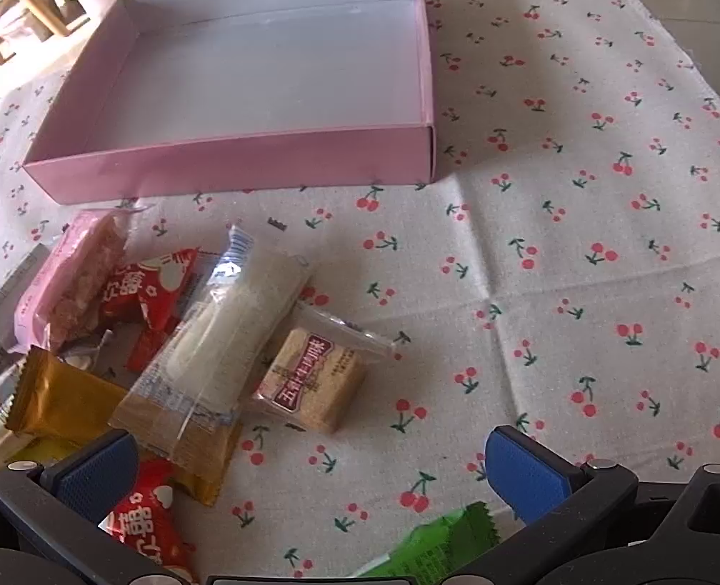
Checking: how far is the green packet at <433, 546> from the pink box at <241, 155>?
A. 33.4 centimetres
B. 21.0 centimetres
B. 21.0 centimetres
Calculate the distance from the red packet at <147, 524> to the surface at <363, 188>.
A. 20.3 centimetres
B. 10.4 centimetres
A. 20.3 centimetres
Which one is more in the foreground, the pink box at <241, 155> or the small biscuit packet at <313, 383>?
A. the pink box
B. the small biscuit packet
B. the small biscuit packet
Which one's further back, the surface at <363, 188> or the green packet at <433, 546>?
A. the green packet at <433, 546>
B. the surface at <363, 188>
B. the surface at <363, 188>
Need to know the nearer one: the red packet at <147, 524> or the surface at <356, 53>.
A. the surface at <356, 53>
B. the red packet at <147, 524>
B. the red packet at <147, 524>
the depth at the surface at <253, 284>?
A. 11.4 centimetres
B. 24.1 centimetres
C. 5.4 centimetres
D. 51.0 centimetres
B. 24.1 centimetres
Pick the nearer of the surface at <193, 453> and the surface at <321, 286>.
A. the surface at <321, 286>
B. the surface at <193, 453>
B. the surface at <193, 453>
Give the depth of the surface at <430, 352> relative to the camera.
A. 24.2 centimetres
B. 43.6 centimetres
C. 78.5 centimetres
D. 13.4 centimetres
A. 24.2 centimetres
